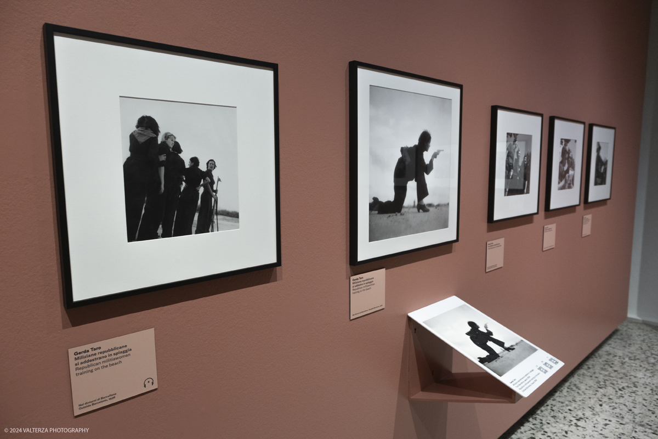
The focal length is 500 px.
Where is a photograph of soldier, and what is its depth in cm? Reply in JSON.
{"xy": [407, 163], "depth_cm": 144.0}
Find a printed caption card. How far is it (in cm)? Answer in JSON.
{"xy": [112, 370], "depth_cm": 96.1}
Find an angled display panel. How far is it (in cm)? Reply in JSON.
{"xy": [489, 344], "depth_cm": 151.7}
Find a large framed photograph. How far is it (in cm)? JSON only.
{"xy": [160, 164], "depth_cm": 95.8}
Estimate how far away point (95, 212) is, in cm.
89.7
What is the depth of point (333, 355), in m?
1.333
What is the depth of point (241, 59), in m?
1.045
